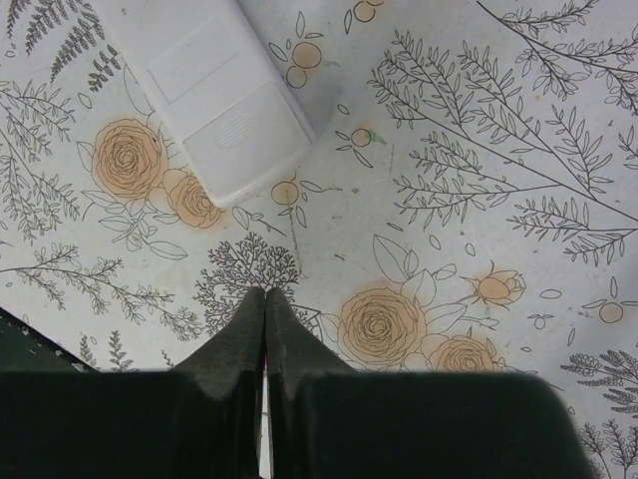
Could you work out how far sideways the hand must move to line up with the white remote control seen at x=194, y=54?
30 mm to the left
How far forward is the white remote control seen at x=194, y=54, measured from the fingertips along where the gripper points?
94 mm
